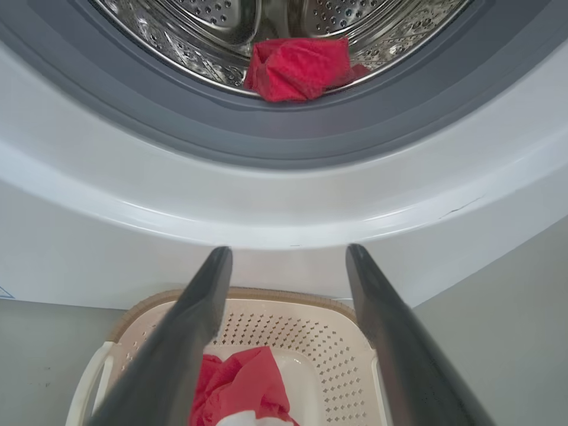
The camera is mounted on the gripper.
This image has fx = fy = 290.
Comparing the surface at 323,293 and the surface at 329,34, the smaller distance from the camera belongs to the surface at 323,293.
The distance between the camera and the surface at 389,351 comes out to 0.065m.
The distance separating the surface at 329,34 and the surface at 280,26 is roughly 0.079m.
